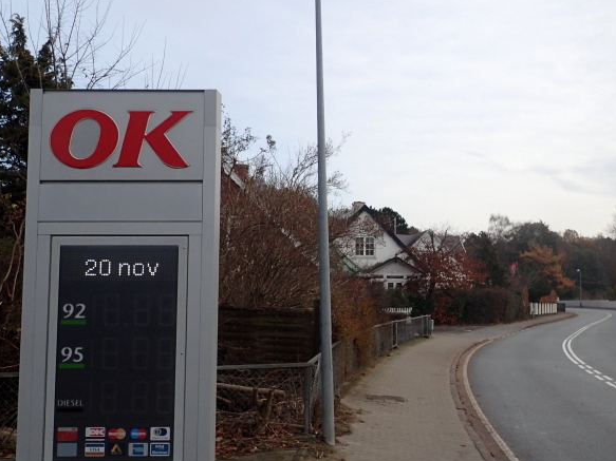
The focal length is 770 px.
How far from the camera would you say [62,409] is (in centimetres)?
712

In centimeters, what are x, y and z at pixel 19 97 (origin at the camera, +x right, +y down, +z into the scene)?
(-532, -247, 1519)

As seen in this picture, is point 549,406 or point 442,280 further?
point 442,280

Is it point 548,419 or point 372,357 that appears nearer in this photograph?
point 548,419

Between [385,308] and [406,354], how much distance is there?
843cm

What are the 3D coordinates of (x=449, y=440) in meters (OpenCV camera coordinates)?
(2.07, 3.08, 11.06)

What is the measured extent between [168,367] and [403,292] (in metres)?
43.2

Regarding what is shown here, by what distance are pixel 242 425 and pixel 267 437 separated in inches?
20.0

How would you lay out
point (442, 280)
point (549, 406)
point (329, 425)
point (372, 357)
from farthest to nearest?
point (442, 280) → point (372, 357) → point (549, 406) → point (329, 425)

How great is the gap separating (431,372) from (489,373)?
1878 millimetres

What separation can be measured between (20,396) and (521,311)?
56069 millimetres

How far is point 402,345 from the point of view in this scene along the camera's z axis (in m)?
30.1

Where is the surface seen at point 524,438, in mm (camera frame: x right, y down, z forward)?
(3301, 3182, 11416)

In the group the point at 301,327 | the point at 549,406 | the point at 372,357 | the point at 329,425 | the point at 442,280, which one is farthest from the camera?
the point at 442,280

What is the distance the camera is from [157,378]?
707cm

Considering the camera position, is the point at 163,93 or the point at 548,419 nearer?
the point at 163,93

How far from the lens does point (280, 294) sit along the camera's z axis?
49.6 feet

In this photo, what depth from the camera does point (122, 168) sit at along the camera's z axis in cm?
742

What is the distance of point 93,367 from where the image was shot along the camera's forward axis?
7.13 meters

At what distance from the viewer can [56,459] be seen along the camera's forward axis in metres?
7.07

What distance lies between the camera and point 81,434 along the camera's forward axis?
708 cm

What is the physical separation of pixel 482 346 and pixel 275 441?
80.2 ft

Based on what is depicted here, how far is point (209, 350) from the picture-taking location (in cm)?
711
